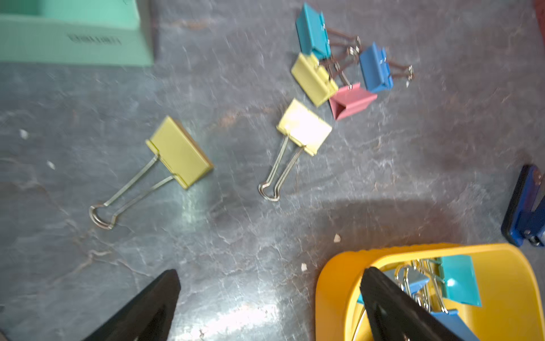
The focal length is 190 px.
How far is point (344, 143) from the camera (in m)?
0.237
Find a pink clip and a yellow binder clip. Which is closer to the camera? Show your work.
Pink clip: at (352, 100), depth ~ 22.4 cm
Yellow binder clip: at (171, 143), depth ~ 16.3 cm
Depths: 16.3 < 22.4
Closer to the camera: yellow binder clip
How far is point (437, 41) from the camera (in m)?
0.324
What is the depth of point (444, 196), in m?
0.276
